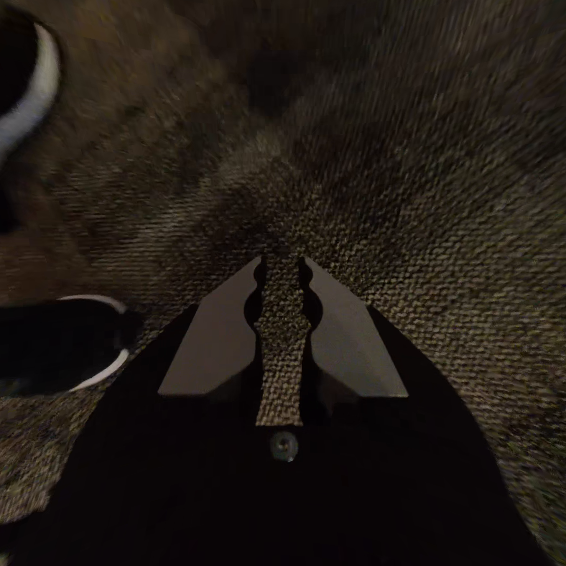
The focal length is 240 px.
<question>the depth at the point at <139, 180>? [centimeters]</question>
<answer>The point at <139, 180> lies at roughly 32.0 cm from the camera.</answer>
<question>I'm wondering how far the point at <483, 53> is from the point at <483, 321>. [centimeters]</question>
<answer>The distance separating the point at <483, 321> and the point at <483, 53> is roughly 28.7 cm.</answer>
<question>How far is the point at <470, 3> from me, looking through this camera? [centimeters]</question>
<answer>Measured from the camera, the point at <470, 3> is 26.1 cm away.</answer>
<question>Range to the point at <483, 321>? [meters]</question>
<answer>The point at <483, 321> appears at a camera distance of 0.239 m.</answer>
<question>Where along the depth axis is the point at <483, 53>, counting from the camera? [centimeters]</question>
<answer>Along the camera's viewing axis, the point at <483, 53> is 25.6 cm out.</answer>
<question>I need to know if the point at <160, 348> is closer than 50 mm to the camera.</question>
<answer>No.</answer>
